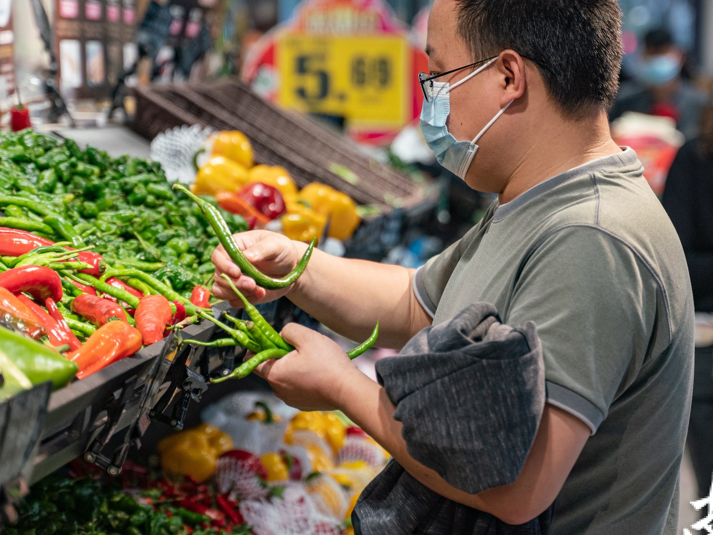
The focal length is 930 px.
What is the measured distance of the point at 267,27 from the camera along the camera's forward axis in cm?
1184

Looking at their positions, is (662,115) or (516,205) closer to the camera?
(516,205)

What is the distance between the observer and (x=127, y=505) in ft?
8.76

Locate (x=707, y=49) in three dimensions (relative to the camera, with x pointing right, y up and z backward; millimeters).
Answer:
(6973, 4353, -18794)

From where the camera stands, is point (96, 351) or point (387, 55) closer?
point (96, 351)

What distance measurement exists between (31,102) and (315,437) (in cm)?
168

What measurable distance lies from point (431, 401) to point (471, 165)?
1.71 feet

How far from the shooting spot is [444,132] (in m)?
1.76

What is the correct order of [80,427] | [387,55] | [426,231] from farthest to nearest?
[387,55]
[426,231]
[80,427]

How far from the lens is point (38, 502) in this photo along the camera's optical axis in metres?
2.45

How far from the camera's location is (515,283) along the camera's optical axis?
1.54 m

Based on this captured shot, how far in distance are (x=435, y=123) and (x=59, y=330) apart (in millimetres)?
809

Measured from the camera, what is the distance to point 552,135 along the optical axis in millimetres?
1607

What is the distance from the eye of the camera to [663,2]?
18668 millimetres

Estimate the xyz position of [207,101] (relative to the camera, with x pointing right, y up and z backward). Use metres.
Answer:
(-0.67, 0.74, -4.10)

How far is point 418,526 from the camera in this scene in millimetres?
1614

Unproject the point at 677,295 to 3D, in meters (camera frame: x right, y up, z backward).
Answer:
(0.52, -0.04, -1.54)

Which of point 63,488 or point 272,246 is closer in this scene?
point 272,246

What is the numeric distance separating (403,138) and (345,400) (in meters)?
4.52

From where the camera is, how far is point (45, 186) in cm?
258

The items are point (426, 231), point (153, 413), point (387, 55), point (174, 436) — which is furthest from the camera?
point (387, 55)

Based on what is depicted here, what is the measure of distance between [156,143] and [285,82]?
4.84 meters

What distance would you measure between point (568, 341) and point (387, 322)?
2.51 ft
